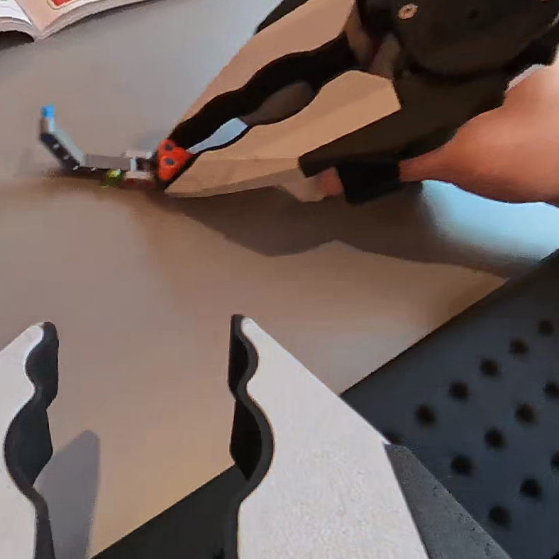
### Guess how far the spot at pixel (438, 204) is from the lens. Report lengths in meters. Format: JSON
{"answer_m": 0.345}

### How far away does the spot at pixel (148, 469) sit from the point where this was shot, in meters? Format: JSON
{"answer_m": 0.208}

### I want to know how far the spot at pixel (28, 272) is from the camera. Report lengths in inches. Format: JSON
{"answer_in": 9.0}

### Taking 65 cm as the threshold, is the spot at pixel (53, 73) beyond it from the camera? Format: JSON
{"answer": false}

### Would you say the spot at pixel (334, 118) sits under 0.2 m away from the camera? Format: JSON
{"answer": false}

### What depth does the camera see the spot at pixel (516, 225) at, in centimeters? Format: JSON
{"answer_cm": 36.1}

